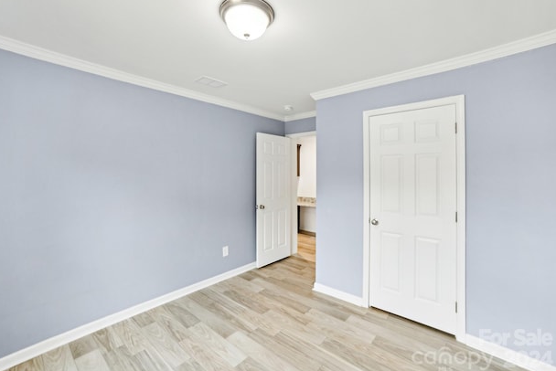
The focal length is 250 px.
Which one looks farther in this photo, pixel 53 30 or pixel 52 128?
pixel 52 128

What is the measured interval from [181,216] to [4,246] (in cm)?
139

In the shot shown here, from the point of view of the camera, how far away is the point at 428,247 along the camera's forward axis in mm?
2262

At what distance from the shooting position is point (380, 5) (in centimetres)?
146

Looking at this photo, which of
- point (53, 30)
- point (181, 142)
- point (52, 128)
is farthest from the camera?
point (181, 142)

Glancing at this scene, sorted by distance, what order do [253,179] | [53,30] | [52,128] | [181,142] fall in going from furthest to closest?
[253,179] → [181,142] → [52,128] → [53,30]

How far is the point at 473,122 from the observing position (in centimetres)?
203

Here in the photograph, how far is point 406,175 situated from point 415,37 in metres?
1.15

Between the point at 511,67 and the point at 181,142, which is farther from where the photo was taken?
the point at 181,142

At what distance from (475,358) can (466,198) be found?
1234 mm

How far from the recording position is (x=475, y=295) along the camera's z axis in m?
2.02

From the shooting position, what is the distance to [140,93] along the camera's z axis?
257 cm

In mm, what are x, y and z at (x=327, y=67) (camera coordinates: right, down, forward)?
(458, -1082, 2288)

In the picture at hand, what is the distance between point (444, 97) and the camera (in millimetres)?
2168

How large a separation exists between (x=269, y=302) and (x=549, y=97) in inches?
116

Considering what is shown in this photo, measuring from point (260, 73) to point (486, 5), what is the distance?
170 cm

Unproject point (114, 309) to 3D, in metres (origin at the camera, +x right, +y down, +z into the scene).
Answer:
(-1.56, 1.19, 2.39)

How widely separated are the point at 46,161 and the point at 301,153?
503 cm

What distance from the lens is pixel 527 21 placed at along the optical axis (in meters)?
1.59

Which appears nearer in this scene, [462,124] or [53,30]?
[53,30]

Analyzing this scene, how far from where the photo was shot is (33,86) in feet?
6.46

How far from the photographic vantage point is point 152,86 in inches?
104

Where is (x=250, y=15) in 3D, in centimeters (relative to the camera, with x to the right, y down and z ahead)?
(-16, -98, 144)
